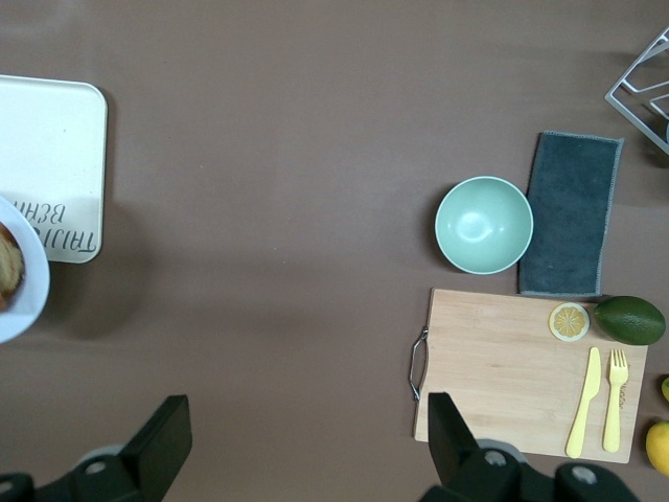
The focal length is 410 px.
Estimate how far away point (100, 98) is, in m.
0.587
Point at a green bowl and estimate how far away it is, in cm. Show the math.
Position in the image: (484, 225)
Edges: (435, 224), (532, 224)
Apparent span = 532 - 435 = 97 px
Real span ~ 13.1 cm
Distance from the camera = focal length * real span / apparent span = 410 * 13.1 / 97 = 55.4 cm
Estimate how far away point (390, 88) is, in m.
0.583
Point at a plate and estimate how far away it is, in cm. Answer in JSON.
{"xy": [26, 303], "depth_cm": 47.0}
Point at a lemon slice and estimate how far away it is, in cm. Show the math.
Position in the image: (570, 319)
Edges: (549, 322), (589, 322)
Apparent span = 589 - 549 = 40 px
Real span ~ 5.8 cm
Distance from the camera = focal length * real span / apparent span = 410 * 5.8 / 40 = 59.5 cm
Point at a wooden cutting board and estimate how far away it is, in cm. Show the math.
Position in the image: (512, 379)
Edges: (426, 363), (639, 386)
Apparent span = sqrt((639 - 426)**2 + (386 - 363)**2) = 214 px
Real span ~ 32.2 cm
Distance from the camera = focal length * real span / apparent span = 410 * 32.2 / 214 = 61.7 cm
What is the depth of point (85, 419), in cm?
62.9
